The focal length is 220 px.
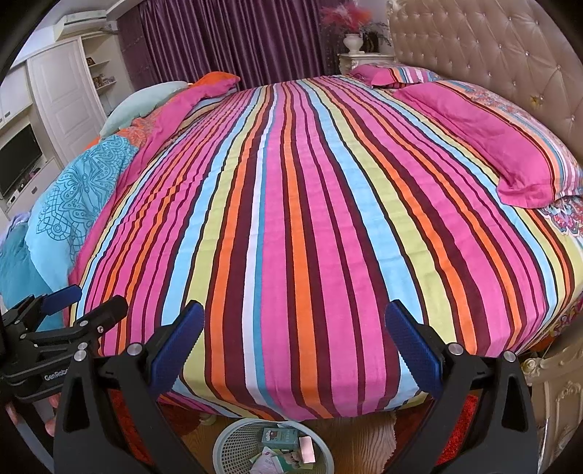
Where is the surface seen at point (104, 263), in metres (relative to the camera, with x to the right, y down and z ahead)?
(-0.392, 0.047, 0.331)

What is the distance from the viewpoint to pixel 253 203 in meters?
0.35

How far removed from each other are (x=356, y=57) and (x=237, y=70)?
5.152 ft

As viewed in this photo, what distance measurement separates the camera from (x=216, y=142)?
0.58 metres

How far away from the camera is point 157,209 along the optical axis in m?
0.41

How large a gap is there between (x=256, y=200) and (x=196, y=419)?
0.56 m

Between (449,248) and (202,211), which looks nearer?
(449,248)

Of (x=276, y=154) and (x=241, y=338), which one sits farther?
(x=276, y=154)

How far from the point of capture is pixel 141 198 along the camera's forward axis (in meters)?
0.47

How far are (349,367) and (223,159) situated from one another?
19.33 inches

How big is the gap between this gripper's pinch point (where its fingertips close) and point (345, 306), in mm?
105

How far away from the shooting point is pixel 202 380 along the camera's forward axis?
0.20m

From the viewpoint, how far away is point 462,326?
17.4 cm

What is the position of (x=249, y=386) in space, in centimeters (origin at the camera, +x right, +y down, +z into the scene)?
(-4.6, 14.7, 18.8)

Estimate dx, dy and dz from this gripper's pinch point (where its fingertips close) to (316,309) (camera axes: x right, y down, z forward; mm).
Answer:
(21, 33, 92)

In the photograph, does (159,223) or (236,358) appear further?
(159,223)

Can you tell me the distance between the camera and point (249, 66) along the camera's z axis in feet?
6.65

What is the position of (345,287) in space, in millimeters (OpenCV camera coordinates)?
(53, 50, 231)

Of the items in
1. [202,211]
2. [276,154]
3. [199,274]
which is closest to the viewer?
[199,274]

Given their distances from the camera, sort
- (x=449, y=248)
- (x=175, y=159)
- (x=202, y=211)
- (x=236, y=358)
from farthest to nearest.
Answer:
(x=175, y=159), (x=202, y=211), (x=449, y=248), (x=236, y=358)

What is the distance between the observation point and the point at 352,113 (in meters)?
0.57

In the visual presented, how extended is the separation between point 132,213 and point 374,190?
52.6 cm

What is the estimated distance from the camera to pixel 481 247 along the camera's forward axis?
220 mm

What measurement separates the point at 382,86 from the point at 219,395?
45.35 inches

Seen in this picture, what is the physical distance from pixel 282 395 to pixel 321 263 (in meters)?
0.15

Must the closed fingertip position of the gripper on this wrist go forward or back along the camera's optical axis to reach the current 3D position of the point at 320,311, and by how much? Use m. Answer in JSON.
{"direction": "forward", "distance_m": 0.090}

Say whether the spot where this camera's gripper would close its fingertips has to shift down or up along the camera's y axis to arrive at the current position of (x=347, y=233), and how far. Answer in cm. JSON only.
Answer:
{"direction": "up", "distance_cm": 4.5}
